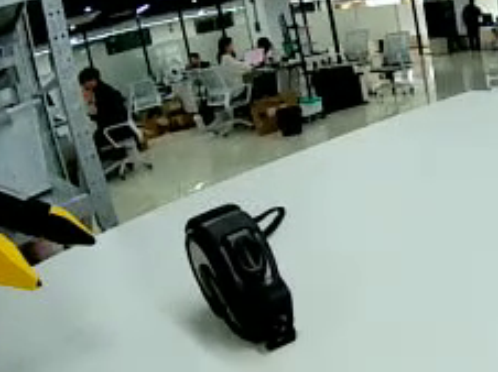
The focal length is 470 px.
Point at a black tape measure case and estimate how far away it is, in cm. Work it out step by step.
Pixel: (243, 287)
Edge pixels: (232, 204), (245, 338)
Apparent size = √((245 − 232)² + (338 − 204)²) = 135 px
Real size ≈ 9.4 cm
Distance from the camera = focal length × real size / apparent size = 470 × 9.4 / 135 = 32.7 cm
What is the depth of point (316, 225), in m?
0.50
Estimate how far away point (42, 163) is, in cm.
112.2
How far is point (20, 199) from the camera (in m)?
0.34
